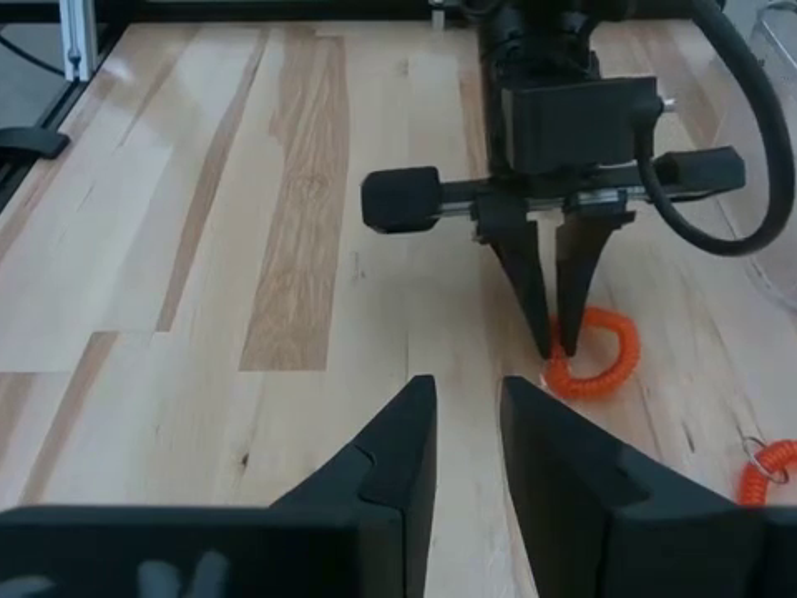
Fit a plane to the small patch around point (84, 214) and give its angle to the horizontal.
Around 0°.
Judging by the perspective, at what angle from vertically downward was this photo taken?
Around 39°.
